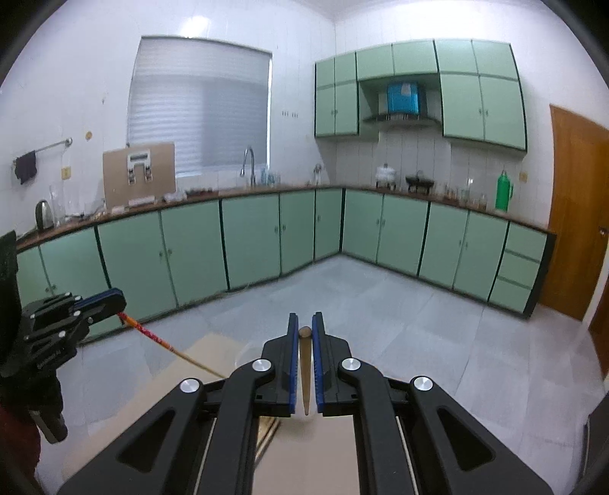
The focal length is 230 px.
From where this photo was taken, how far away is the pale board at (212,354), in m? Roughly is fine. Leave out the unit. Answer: 0.5
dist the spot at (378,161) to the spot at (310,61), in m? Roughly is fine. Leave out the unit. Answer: 1.6
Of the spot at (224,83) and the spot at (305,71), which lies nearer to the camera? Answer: spot at (224,83)
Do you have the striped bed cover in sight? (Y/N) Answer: N
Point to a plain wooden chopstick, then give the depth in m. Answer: (305,365), 0.1 metres
